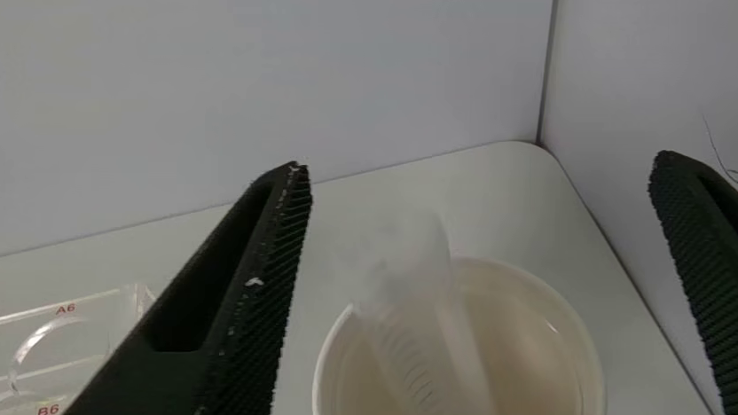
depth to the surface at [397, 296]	17.9 cm
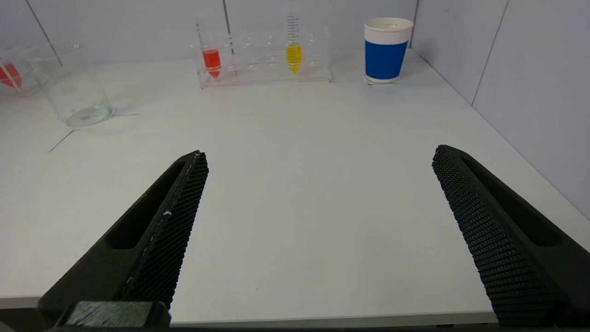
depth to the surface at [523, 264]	7.3 cm
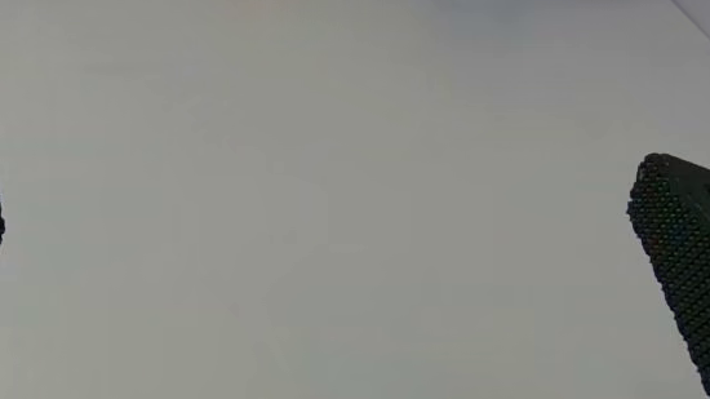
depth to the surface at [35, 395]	26.8 cm
